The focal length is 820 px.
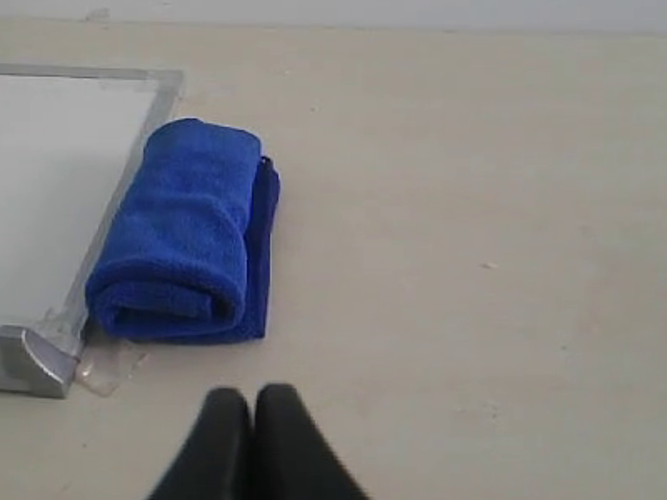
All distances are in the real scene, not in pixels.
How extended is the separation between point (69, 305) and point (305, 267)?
0.12 meters

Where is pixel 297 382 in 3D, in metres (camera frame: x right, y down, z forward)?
(-0.016, 0.057, 0.356)

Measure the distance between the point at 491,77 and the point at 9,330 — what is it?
1.283 feet

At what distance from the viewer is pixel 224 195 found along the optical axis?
0.41 metres

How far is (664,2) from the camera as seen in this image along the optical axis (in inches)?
25.21

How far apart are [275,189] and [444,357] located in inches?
5.52

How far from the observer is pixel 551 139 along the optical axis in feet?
1.73

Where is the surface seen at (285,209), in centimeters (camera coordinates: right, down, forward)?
(-2.7, -2.3, 45.9)

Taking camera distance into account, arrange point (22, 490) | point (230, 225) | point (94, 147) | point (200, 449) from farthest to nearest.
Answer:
point (94, 147) > point (230, 225) > point (22, 490) > point (200, 449)

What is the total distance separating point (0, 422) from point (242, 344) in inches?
4.25

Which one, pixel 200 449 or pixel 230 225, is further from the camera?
pixel 230 225

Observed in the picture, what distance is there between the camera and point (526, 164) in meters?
0.50

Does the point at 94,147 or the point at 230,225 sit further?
the point at 94,147

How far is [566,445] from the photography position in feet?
1.10

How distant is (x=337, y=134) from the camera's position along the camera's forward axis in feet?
1.73

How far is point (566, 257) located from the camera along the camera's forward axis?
43.1 centimetres

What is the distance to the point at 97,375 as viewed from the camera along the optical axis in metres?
0.35

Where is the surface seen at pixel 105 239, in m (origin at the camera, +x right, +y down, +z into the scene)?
(-0.109, -0.005, 0.385)

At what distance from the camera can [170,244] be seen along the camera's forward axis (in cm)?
36.6

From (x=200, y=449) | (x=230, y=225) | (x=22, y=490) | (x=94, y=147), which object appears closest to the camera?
(x=200, y=449)

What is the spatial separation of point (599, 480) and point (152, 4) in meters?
0.51

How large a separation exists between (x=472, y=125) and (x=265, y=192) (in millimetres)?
169

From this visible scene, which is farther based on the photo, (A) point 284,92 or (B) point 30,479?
(A) point 284,92
